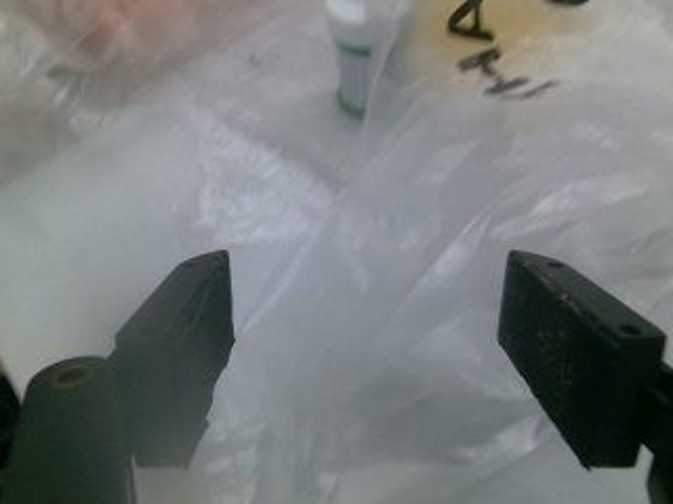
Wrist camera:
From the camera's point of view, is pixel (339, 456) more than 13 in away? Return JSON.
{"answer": false}
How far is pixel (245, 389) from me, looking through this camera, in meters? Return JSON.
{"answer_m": 0.162}
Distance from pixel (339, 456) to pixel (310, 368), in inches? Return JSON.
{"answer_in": 1.2}
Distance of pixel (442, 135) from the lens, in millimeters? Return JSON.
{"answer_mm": 215}
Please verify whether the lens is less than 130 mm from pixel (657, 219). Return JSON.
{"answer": false}
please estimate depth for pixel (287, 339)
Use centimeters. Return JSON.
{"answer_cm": 17.1}
